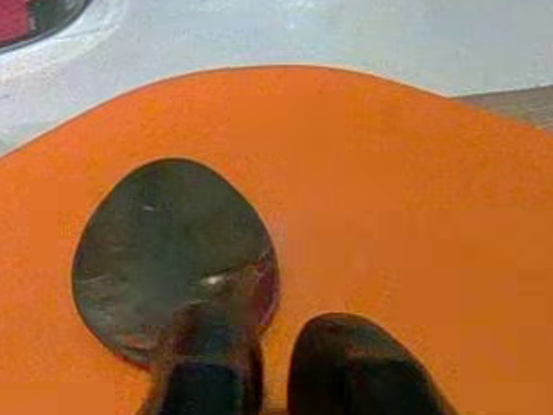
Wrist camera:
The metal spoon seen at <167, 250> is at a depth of 13.2 centimeters.
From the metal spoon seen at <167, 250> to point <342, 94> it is 7.3 centimeters.
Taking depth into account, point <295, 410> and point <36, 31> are 21.5 centimeters apart.
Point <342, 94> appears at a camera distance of 18.5 centimeters.
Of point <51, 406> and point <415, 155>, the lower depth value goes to point <51, 406>.
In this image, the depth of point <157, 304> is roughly 12.4 centimeters.
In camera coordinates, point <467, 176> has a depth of 16.0 centimeters.
